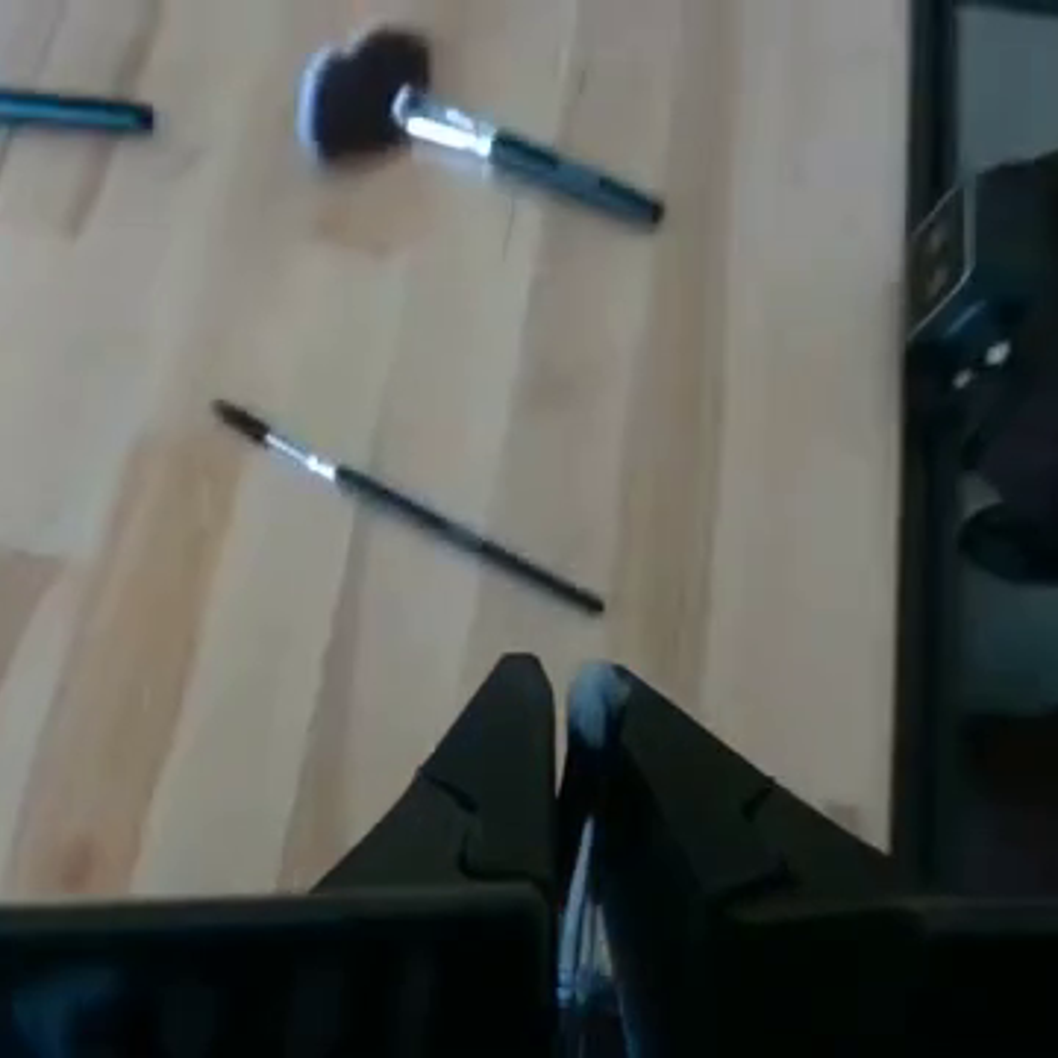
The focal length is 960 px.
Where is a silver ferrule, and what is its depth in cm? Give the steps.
Pixel: (433, 121)
Edge pixels: (395, 104), (491, 149)
Size in the image = √((491 - 395)² + (149 - 104)²) = 106 px
Real size ≈ 4.3 cm
Distance = focal length · real size / size in the image = 960 · 4.3 / 106 = 38.9 cm
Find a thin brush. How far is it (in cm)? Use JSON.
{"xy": [230, 412], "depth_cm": 34.1}
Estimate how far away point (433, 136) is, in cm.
37.8
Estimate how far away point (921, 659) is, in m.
0.306
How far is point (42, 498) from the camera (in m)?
0.334
